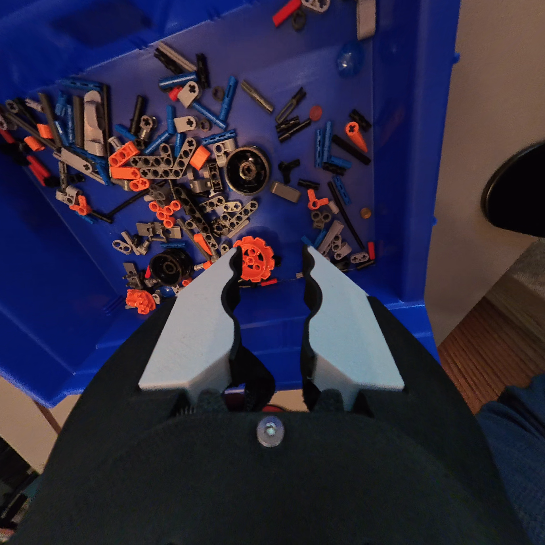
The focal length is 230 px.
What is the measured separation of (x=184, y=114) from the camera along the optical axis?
15.4cm

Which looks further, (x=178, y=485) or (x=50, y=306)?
(x=50, y=306)

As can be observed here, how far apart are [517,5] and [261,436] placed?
0.232m

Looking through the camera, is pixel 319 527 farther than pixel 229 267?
No

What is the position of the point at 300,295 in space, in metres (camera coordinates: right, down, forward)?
(0.024, 0.020, 0.201)

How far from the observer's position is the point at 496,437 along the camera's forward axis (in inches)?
7.07

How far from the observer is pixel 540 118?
14.6cm

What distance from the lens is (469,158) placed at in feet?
0.525

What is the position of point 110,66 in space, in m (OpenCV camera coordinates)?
(-0.101, -0.128, 0.142)

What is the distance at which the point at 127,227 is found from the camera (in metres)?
0.201

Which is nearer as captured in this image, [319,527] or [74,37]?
[319,527]

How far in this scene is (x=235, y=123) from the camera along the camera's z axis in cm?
15.5

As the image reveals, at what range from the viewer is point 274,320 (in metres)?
0.187

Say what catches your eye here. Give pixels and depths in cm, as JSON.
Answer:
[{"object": "deep blue plastic bin", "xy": [53, 265], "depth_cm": 18.9}, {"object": "orange toothed plastic gear wheel", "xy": [255, 263], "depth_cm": 19.3}, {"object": "black spoked wheel hub", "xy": [247, 171], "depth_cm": 16.2}]

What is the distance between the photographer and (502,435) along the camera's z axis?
7.07 inches

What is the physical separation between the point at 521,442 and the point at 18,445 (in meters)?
1.002

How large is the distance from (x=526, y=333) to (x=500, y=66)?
12.92 inches

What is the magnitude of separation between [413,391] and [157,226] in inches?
7.99
